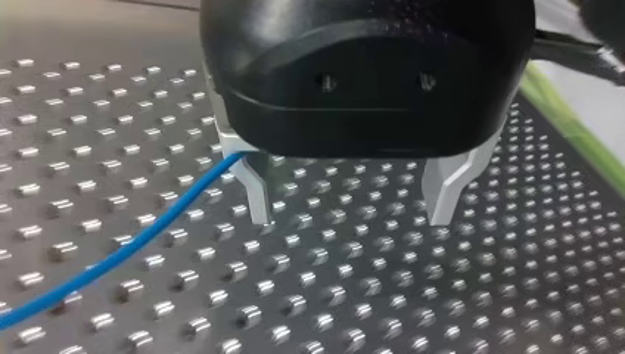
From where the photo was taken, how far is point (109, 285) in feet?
0.530

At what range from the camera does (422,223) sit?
24.7 centimetres

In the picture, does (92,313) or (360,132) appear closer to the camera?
(360,132)

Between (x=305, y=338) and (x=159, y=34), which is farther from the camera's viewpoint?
(x=159, y=34)

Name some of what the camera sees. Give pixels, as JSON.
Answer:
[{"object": "blue cable", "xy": [139, 239]}]

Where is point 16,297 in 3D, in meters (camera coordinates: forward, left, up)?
(0.148, 0.099, -0.035)

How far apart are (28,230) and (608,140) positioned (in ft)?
1.500

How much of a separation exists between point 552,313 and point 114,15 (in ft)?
0.980

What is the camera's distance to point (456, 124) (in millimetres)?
86

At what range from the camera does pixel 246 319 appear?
17.2cm

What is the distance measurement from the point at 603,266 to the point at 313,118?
277mm

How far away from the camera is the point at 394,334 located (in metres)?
0.193

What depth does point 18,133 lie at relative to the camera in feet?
0.621

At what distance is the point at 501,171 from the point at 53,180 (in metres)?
0.269

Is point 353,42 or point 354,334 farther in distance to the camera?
point 354,334

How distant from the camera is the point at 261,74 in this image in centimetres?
7.8

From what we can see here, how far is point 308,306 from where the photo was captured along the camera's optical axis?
0.612 feet

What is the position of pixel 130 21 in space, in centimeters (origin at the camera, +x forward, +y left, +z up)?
(26.9, 11.2, 10.1)
